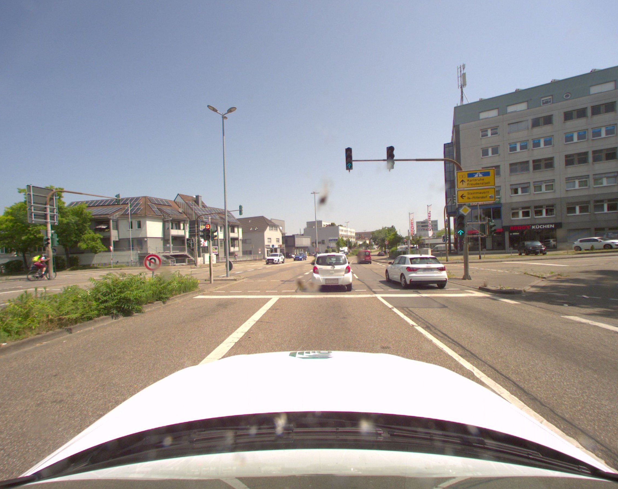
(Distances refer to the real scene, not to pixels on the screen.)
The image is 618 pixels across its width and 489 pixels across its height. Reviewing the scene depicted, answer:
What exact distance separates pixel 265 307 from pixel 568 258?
106 feet

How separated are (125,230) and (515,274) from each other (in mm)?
48736

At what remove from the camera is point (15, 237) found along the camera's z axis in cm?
3699

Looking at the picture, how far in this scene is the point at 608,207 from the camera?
34462mm

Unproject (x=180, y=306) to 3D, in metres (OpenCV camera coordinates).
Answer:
(-3.90, 1.86, 7.87)

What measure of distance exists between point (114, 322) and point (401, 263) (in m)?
10.4

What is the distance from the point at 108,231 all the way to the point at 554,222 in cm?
6466

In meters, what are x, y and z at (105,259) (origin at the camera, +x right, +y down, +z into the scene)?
(-31.38, 2.24, 40.27)

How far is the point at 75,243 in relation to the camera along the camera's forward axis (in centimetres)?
3753

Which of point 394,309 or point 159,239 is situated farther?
point 159,239

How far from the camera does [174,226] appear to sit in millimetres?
46523

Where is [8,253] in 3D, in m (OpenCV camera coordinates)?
(-43.71, 1.23, 37.85)

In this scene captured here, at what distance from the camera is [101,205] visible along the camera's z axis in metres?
44.7

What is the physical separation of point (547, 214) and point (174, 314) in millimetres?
52970

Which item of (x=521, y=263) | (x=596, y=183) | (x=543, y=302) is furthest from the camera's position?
(x=596, y=183)

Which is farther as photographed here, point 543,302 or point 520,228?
point 520,228

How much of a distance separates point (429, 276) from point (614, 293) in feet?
18.5

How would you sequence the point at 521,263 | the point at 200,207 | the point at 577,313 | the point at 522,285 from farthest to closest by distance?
the point at 200,207
the point at 521,263
the point at 522,285
the point at 577,313

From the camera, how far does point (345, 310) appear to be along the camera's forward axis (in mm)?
6885

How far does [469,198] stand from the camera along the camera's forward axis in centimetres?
1355

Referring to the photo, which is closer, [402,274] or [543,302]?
[543,302]

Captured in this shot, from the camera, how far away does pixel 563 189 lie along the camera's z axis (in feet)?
119

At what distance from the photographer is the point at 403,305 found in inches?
296
